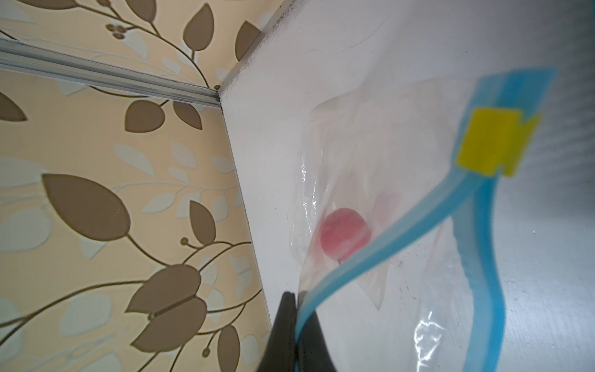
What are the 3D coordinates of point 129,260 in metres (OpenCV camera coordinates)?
(-0.313, 0.131, 0.388)

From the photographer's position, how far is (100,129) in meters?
0.395

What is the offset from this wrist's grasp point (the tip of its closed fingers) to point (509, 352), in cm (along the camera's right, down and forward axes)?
(23.2, 11.7, 12.9)

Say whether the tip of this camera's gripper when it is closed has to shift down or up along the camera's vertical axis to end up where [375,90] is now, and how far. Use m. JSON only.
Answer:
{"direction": "up", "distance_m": 0.176}

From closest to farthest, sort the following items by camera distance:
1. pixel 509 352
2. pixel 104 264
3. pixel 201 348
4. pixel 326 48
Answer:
1. pixel 509 352
2. pixel 326 48
3. pixel 104 264
4. pixel 201 348

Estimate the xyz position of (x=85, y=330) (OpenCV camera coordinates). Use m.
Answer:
(-0.338, 0.216, 0.331)

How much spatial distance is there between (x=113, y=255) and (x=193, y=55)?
1.388ft

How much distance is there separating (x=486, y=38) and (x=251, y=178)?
44.4 centimetres

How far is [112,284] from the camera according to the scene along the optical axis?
0.365 m

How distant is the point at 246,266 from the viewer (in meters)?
0.554

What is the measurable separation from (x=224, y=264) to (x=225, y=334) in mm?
146

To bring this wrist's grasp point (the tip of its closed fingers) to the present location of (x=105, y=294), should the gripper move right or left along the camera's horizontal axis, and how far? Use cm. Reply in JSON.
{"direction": "left", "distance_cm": 32.8}

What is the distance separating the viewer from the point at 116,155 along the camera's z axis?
1.332 feet

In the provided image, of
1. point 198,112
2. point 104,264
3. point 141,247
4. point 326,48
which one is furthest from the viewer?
point 198,112

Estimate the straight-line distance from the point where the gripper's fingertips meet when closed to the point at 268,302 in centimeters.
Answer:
47.7

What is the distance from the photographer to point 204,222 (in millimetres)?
501

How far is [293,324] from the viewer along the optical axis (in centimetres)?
7.5

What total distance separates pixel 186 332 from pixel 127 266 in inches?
6.86

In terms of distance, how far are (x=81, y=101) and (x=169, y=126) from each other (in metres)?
0.146

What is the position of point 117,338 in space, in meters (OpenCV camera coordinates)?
(-0.310, 0.248, 0.359)

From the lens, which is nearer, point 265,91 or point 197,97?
point 265,91

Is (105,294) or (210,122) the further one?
(210,122)

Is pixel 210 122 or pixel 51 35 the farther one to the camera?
pixel 210 122

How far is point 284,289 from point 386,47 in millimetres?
461

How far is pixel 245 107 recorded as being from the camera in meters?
0.502

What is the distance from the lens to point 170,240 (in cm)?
44.2

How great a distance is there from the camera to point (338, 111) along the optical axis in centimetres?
33.0
